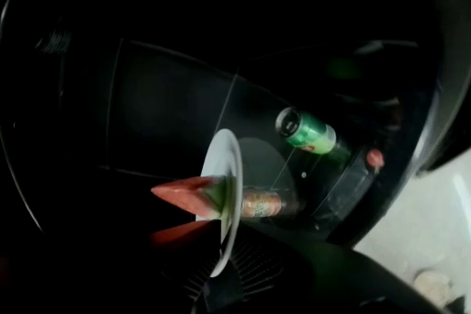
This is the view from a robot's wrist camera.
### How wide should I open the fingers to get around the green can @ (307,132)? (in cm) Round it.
5 centimetres

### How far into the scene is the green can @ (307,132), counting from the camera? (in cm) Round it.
19 centimetres

